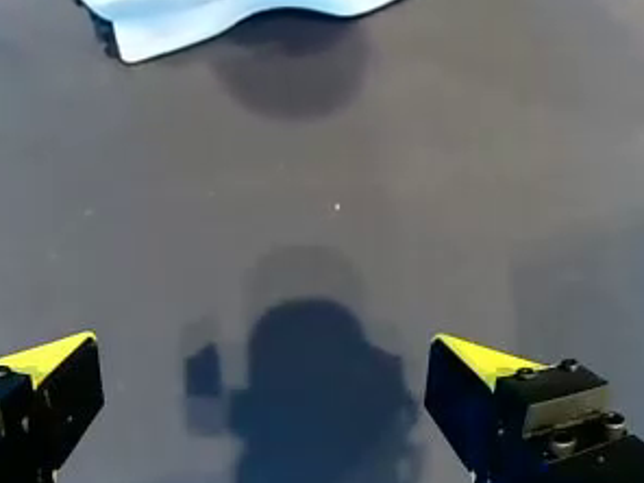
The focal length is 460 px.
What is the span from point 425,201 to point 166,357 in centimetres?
18.5

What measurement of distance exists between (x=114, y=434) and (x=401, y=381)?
18.3cm

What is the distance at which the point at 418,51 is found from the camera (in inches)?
11.35

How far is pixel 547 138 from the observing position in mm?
286

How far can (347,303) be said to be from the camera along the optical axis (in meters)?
0.271

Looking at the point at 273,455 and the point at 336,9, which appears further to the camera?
the point at 336,9

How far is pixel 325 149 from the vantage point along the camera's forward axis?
28.0cm

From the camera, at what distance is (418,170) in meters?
0.280

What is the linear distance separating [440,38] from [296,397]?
0.832 feet

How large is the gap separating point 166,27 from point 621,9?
37.5 centimetres

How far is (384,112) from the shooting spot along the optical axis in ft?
0.930

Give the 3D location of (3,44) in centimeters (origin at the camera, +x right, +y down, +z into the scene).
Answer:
(-25.7, -15.3, 27.9)

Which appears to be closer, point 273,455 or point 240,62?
point 273,455

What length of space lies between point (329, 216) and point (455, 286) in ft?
0.293

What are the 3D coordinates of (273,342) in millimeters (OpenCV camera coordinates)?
(-28, 61, 267)

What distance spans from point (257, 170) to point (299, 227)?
43 millimetres

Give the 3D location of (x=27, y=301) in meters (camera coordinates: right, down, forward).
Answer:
(-0.196, 0.047, 0.262)

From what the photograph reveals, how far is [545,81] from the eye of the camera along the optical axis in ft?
0.952

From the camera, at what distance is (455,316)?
27.3 centimetres

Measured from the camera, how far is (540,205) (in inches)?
11.06
